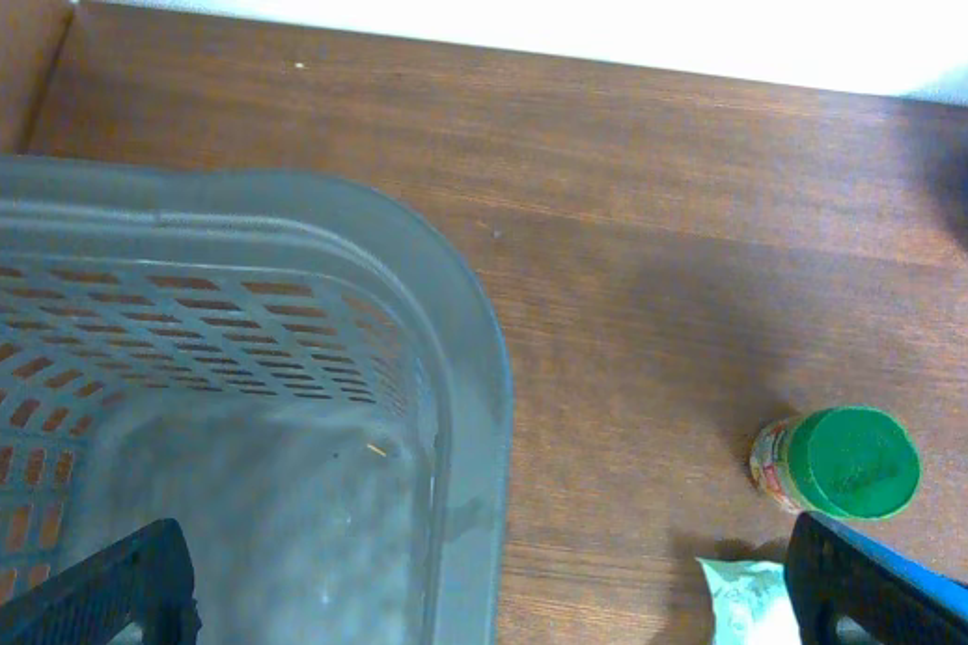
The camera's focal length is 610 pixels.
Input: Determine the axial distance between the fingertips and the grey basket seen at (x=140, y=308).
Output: About 0.164 metres
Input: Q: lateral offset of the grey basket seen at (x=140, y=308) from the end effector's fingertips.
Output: Left: 0.149 metres
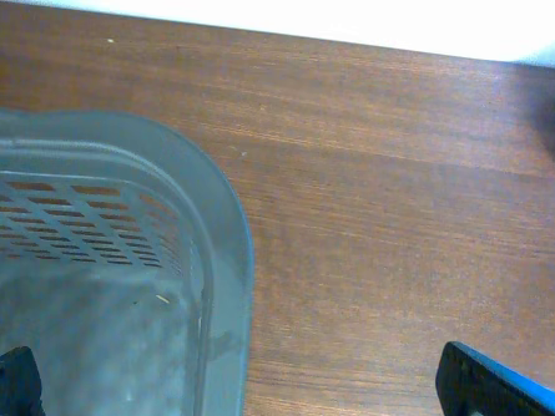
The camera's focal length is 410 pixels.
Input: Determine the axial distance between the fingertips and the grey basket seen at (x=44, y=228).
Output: About 0.203 metres
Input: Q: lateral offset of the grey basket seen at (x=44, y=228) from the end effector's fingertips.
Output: Left: 0.150 metres
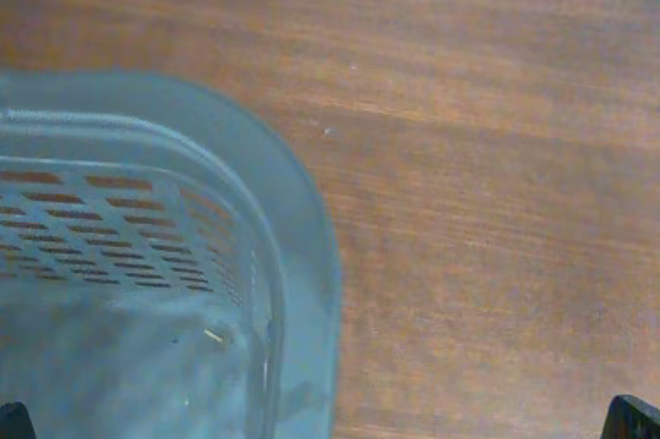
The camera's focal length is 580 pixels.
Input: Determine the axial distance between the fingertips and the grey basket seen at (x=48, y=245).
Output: About 0.215 metres
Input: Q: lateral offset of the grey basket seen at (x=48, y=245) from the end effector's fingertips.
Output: Left: 0.155 metres
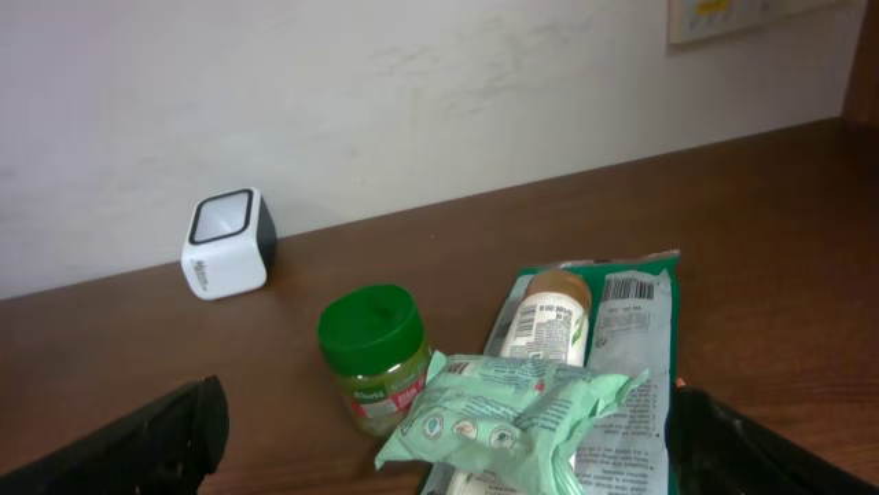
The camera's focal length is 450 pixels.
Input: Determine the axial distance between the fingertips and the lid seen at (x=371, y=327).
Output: About 0.154 metres
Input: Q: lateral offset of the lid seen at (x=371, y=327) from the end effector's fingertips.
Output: Left: 0.040 metres
